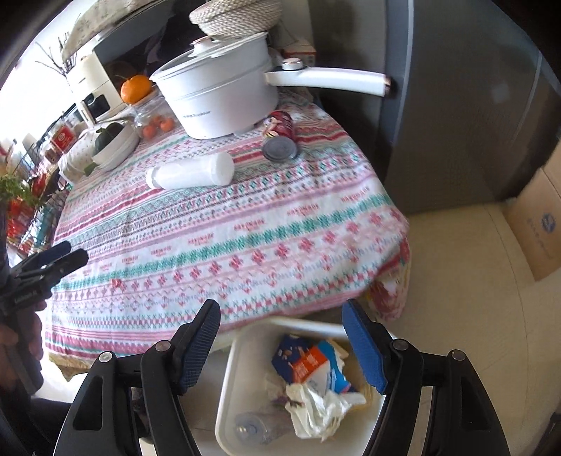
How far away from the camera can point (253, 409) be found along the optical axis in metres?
0.267

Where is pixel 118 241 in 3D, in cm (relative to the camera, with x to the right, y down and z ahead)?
(-29.8, -1.0, 31.2)

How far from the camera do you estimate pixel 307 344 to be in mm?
376

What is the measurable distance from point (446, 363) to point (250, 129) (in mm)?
433

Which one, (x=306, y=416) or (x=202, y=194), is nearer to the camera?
(x=306, y=416)

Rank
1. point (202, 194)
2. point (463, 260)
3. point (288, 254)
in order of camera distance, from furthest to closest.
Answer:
point (463, 260) > point (202, 194) > point (288, 254)

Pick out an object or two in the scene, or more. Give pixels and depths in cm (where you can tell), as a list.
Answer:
- grey fridge (455,105)
- white bin (226,389): 22.8 cm
- white plastic bottle (191,173): 29.0 cm
- red cartoon can (280,135): 27.2 cm

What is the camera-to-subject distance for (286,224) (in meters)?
0.261

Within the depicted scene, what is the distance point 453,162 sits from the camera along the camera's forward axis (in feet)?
1.150

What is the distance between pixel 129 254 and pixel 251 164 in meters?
0.253

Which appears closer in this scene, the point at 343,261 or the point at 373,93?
the point at 343,261

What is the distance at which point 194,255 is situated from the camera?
268 millimetres

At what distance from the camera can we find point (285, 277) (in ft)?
0.749

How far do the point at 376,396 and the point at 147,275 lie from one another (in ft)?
1.298

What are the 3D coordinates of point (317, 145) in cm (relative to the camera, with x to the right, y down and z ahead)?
(5.7, -16.1, 31.5)

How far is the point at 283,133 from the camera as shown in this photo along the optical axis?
27.3 centimetres

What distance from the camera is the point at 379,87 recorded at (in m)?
0.239

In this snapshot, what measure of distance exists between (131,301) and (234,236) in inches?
7.36
